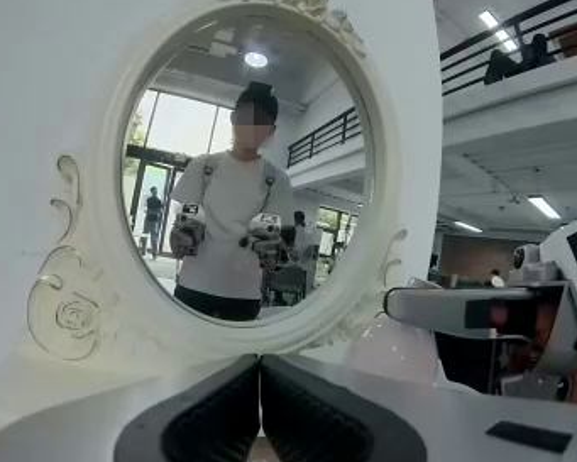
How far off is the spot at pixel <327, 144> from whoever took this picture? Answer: 48.1 cm
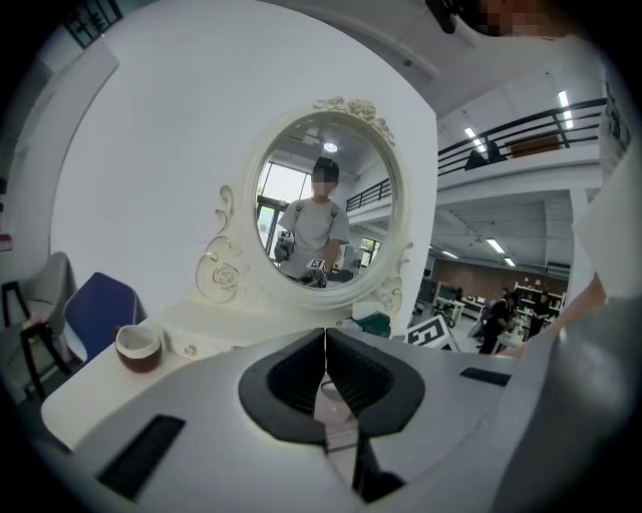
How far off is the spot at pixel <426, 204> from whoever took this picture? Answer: 54.5 cm
